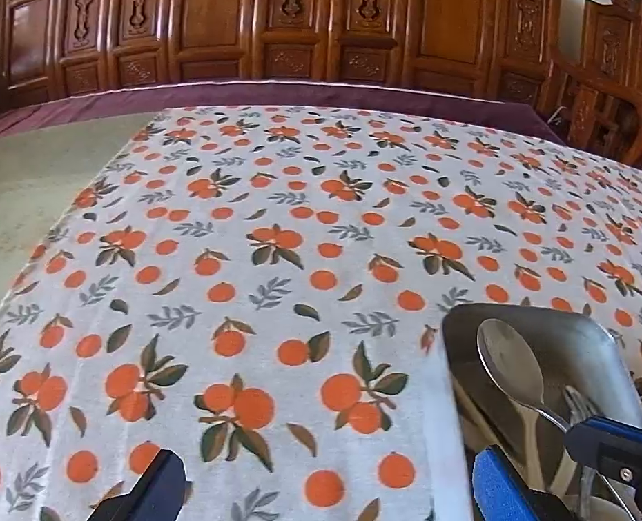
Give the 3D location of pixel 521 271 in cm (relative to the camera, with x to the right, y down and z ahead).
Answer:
(18.0, 0.4, 35.4)

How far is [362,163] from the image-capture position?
0.494 meters

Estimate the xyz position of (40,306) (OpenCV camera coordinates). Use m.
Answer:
(-0.232, 0.027, 0.295)

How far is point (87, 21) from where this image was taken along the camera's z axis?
113.0 cm

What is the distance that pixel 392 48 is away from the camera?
1.167 m

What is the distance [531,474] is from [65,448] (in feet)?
0.884

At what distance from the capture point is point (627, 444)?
5.03 inches

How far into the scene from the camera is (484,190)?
47.0cm

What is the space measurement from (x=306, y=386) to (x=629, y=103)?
3.179 feet

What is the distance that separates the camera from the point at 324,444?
0.723ft

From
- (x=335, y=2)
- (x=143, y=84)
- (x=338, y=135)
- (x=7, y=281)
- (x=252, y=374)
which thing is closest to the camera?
(x=252, y=374)

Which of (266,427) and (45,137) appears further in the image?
(45,137)

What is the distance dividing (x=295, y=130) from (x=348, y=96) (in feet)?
1.892

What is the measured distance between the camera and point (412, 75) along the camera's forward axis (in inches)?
47.16

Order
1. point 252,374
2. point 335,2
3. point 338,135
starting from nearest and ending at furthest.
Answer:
point 252,374 < point 338,135 < point 335,2

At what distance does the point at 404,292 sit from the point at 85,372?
0.788 feet

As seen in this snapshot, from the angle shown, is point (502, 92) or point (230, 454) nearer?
point (230, 454)

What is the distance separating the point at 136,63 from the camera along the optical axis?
1.201m

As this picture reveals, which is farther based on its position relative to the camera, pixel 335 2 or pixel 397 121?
pixel 335 2

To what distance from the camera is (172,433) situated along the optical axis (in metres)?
0.219

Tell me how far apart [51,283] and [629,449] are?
412 millimetres

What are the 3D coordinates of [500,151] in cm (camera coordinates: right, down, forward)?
(26.0, -17.0, 57.6)

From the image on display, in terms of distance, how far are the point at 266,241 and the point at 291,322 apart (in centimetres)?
9.8
